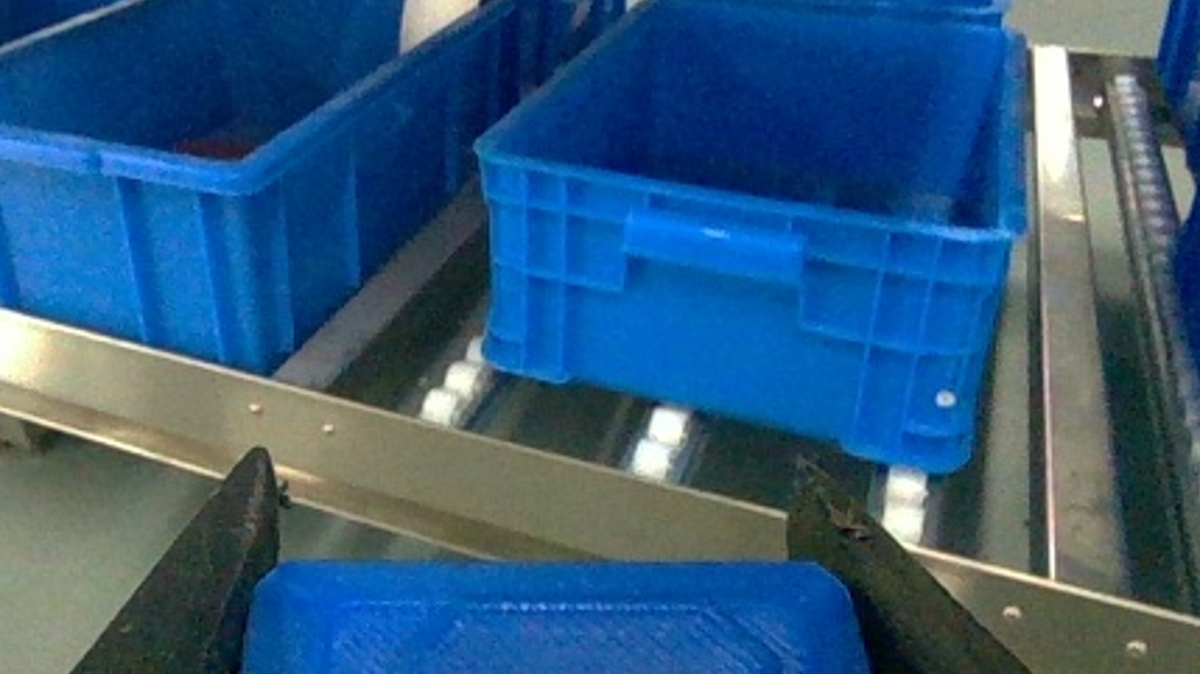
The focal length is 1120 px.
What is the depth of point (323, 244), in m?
0.814
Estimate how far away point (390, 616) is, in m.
0.075
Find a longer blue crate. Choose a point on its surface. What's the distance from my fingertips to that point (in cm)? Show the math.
Where the fingertips would meet: pixel (540, 494), depth ≈ 10.0 cm
Longer blue crate: pixel (650, 267), depth ≈ 69.3 cm
Forward = object depth - fingertip depth = 69.3 - 10.0 = 59.3 cm
Right of the fingertips ≈ 11.9 cm
Down from the fingertips ≈ -0.6 cm
Total distance = √(forward² + right² + down²) = √(59.3² + 11.9² + (-0.6)²) = 60.5 cm
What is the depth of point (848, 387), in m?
0.677
